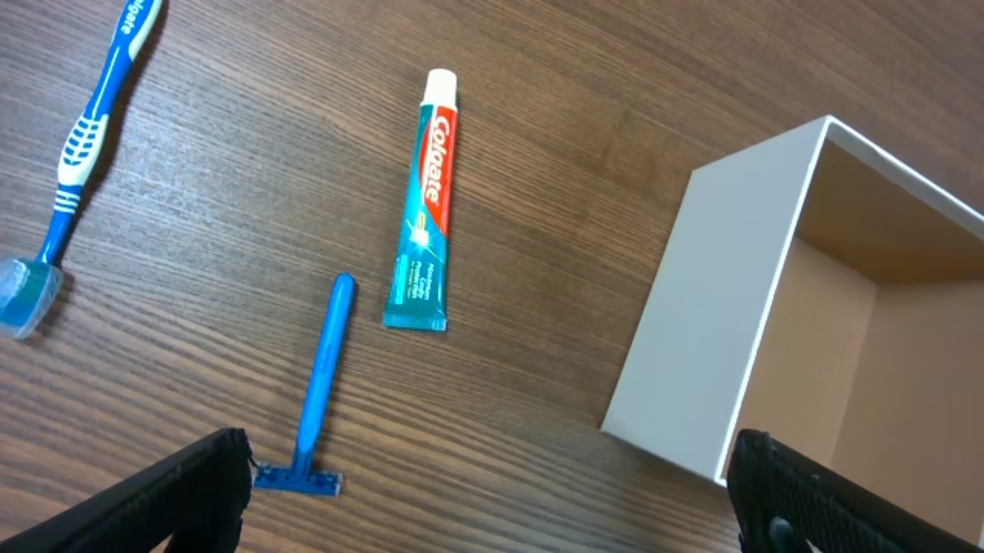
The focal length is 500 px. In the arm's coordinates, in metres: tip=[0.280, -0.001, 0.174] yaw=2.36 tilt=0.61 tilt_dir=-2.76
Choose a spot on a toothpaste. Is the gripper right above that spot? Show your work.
Toothpaste: pixel (415, 312)
Spot straight below the gripper: (398, 371)
Error right in the image ≈ 0.008 m
Error up in the image ≈ 0.032 m
Image right, in the arm's axes = (cos(yaw), sin(yaw)) = (cos(2.36), sin(2.36)) = (-0.710, 0.704)
Image up, in the arm's axes = (-sin(yaw), cos(yaw)) = (-0.704, -0.710)
Move = error right * image right + error up * image up = 0.008 * (-0.710, 0.704) + 0.032 * (-0.704, -0.710) = (-0.028, -0.017) m
New position = tip + move = (0.280, -0.001) + (-0.028, -0.017) = (0.252, -0.018) m
Length of the move = sqrt((-0.028)^2 + (-0.017)^2) = 0.033 m
Lined up (within 0.02 m)? 0.033 >= 0.02, so no
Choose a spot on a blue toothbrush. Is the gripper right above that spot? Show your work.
Blue toothbrush: pixel (33, 278)
Spot straight below the gripper: (398, 371)
Error right in the image ≈ -0.164 m
Error up in the image ≈ 0.044 m
Image right, in the arm's axes = (cos(yaw), sin(yaw)) = (cos(2.36), sin(2.36)) = (-0.710, 0.704)
Image up, in the arm's axes = (-sin(yaw), cos(yaw)) = (-0.704, -0.710)
Move = error right * image right + error up * image up = -0.164 * (-0.710, 0.704) + 0.044 * (-0.704, -0.710) = (0.085, -0.147) m
New position = tip + move = (0.280, -0.001) + (0.085, -0.147) = (0.365, -0.148) m
Length of the move = sqrt(0.085^2 + (-0.147)^2) = 0.170 m
Lined up (within 0.02 m)? 0.170 >= 0.02, so no
